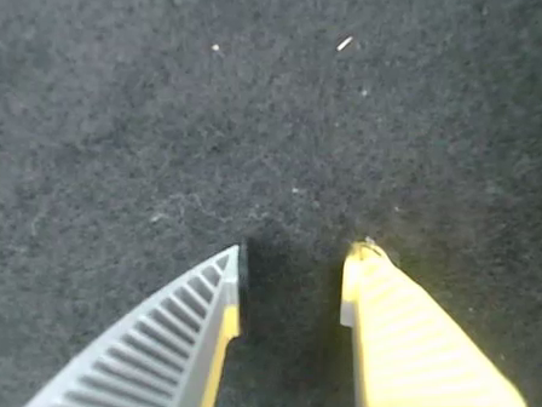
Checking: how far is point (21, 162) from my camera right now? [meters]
0.11
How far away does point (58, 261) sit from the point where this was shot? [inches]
5
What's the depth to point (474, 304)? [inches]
5
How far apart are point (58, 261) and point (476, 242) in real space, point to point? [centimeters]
9
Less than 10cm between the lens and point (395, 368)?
yes
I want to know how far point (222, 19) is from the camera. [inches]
4
